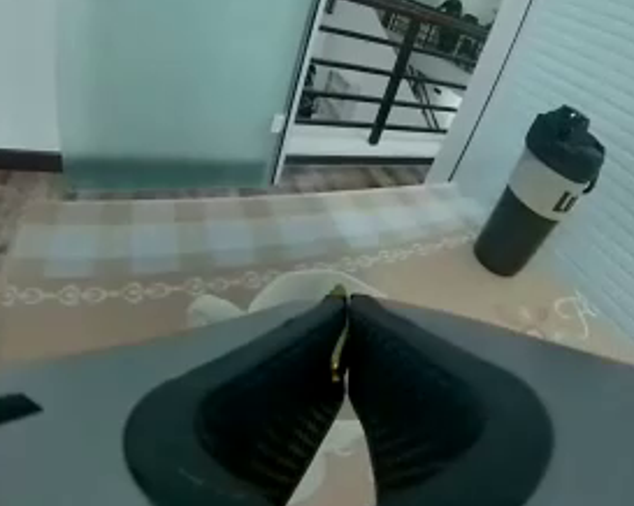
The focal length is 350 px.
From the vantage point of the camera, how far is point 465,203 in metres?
0.51

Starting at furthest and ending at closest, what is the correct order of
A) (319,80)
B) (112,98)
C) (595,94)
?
(319,80) → (112,98) → (595,94)

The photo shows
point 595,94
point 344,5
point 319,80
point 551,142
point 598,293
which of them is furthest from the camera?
point 319,80

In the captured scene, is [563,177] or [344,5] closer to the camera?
[563,177]

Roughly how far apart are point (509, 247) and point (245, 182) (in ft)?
4.45

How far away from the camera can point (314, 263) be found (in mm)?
355

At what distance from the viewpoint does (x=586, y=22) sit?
335 mm

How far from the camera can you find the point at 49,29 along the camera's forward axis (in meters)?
0.87

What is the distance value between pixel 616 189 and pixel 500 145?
198 mm

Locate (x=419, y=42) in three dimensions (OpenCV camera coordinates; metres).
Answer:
(0.643, -1.277, 1.845)

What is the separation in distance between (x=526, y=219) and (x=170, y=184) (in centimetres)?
144.2

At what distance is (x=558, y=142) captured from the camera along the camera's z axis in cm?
28.3

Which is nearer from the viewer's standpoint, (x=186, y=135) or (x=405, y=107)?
(x=186, y=135)

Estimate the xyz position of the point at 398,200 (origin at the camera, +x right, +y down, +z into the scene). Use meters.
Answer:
(0.109, -0.067, 0.463)

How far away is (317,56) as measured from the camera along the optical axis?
1602 mm

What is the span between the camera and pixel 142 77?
42.59 inches

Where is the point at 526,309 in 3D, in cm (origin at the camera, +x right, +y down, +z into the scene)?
(23.1, 7.7, 37.6)

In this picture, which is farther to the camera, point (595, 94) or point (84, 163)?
point (84, 163)

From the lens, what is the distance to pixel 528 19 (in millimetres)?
404

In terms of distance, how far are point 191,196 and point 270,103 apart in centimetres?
54.3

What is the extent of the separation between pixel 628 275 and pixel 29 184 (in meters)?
1.87

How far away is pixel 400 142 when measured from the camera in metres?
2.20

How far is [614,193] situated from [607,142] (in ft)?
0.23
